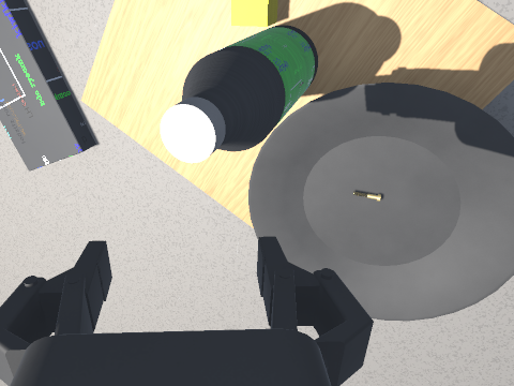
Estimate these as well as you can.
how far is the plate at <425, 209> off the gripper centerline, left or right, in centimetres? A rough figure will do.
20 centimetres to the right.
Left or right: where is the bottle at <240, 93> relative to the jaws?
Right.
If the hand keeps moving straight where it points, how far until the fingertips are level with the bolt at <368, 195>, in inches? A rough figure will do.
7 inches.
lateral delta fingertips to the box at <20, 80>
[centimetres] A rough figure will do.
18 centimetres to the left.
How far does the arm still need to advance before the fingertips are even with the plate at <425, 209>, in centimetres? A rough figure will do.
16 centimetres.
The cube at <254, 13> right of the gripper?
Yes.
